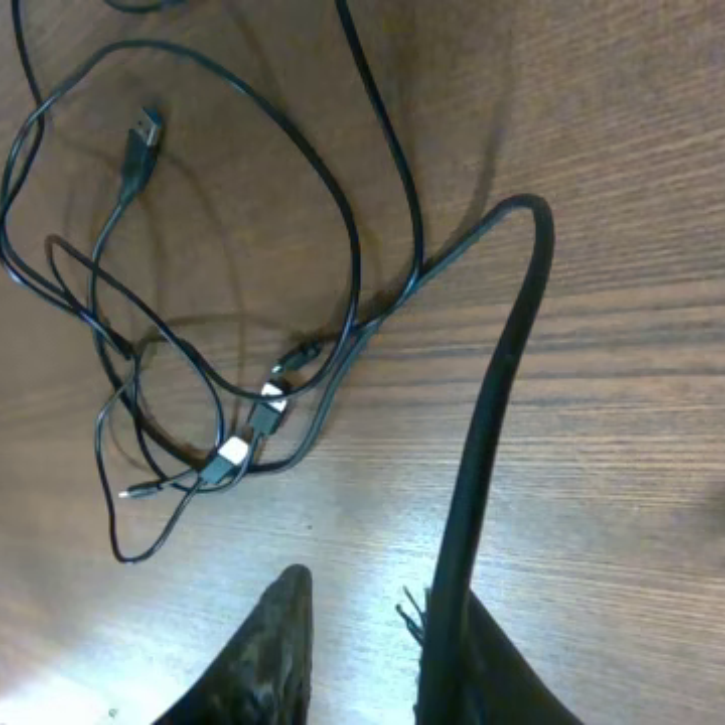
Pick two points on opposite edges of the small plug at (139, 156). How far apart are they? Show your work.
Actual size ≈ 4.7 cm
Edges: (129, 202), (151, 107)
Size in pixels = √((151 − 129)² + (202 − 107)²) = 98 px
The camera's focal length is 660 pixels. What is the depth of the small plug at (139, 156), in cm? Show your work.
Distance = focal length × actual size ÷ size in pixels = 660 × 4.7 ÷ 98 = 31.7 cm
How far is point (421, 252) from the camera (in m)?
0.234
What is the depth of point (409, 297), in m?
0.245
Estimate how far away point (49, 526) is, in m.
0.525
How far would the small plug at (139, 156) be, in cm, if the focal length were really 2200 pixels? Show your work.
Distance = focal length × actual size ÷ size in pixels = 2200 × 4.7 ÷ 98 = 105.5 cm
